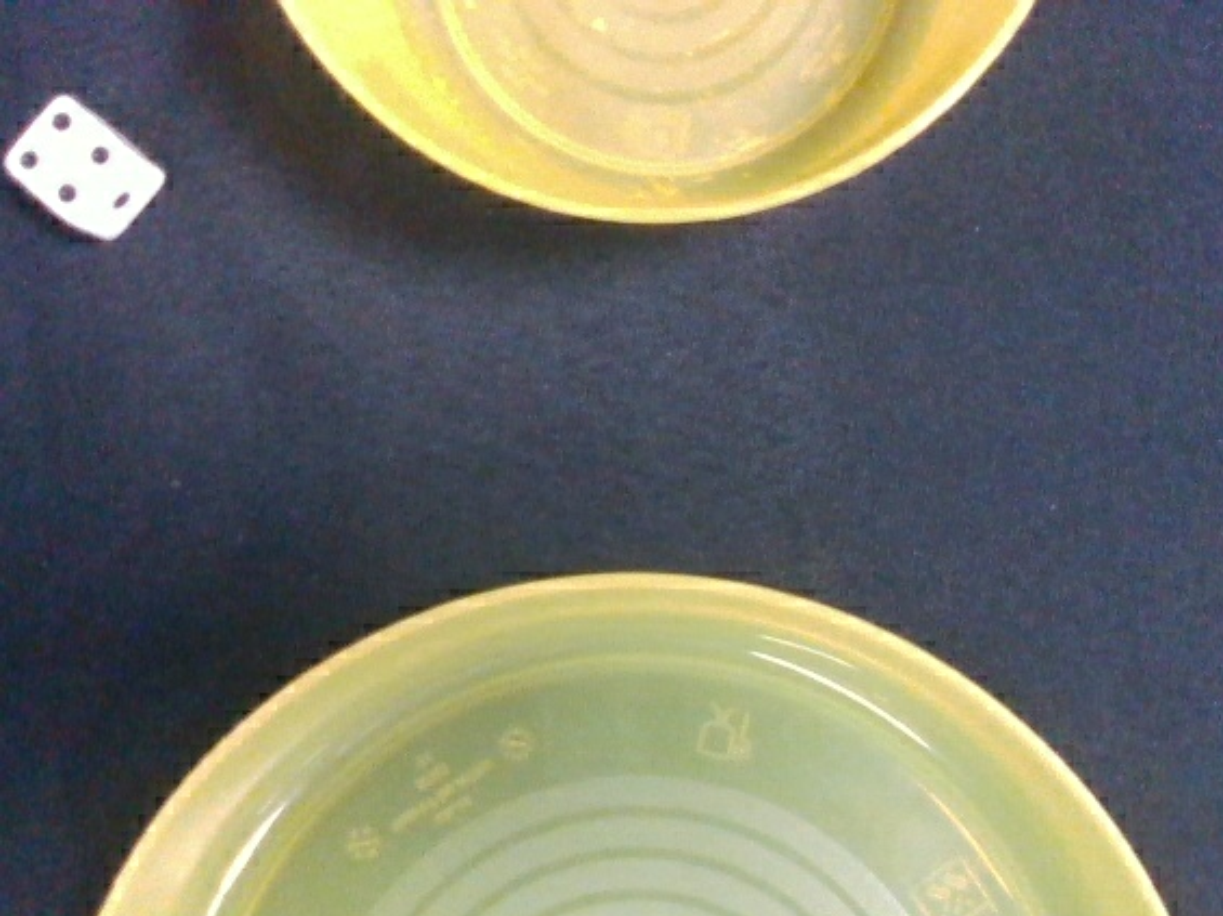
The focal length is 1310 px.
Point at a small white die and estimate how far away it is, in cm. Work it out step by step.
Pixel: (85, 167)
Endpoints: (48, 210), (116, 131)
Size in the image = √((116 − 48)² + (210 − 131)²) = 104 px
Physical size ≈ 1.8 cm
Depth = focal length × physical size ÷ size in the image = 1310 × 1.8 ÷ 104 = 22.7 cm
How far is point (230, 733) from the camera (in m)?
0.213
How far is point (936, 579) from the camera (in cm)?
23.0
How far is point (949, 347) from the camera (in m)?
0.230
